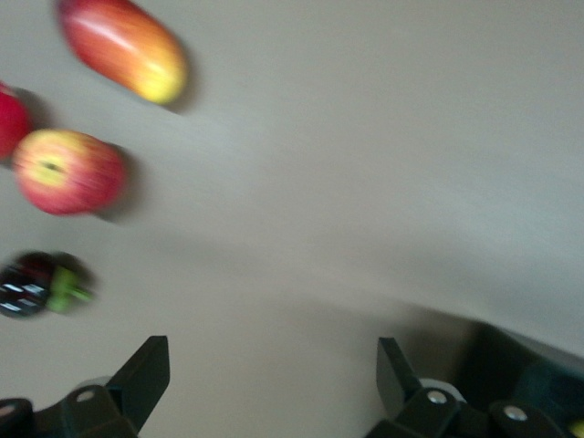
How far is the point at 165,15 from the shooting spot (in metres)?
0.323

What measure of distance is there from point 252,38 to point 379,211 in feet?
0.642

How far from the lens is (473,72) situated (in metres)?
0.310

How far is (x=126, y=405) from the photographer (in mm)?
115

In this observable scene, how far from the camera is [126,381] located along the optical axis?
0.115m

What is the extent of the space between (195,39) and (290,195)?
16.8cm

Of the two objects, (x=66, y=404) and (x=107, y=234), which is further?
(x=107, y=234)

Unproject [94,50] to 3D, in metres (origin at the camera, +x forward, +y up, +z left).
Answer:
(0.283, 0.139, 0.162)

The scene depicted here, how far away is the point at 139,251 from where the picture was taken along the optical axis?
0.346m

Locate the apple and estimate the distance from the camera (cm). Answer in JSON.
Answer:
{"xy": [71, 173], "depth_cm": 28.0}

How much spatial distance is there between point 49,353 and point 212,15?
37.3 cm

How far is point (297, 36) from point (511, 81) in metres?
0.193

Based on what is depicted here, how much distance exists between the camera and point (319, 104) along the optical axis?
322 mm

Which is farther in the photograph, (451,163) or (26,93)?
(26,93)

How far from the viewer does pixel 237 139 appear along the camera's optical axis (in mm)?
329

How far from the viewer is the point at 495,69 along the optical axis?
0.309m

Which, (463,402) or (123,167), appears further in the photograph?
(123,167)

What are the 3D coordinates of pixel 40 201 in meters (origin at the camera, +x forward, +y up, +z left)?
(0.282, 0.018, 0.205)
